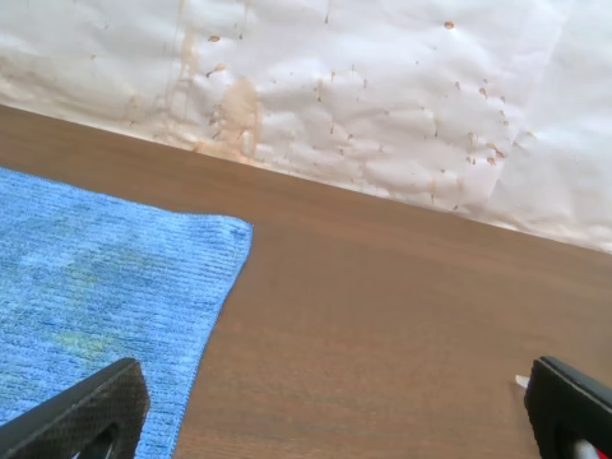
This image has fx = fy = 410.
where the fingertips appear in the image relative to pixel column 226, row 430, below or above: Above.
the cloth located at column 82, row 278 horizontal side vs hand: Left.
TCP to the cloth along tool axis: 0.20 metres.
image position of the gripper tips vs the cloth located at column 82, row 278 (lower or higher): Lower.
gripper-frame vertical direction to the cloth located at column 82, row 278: Down.
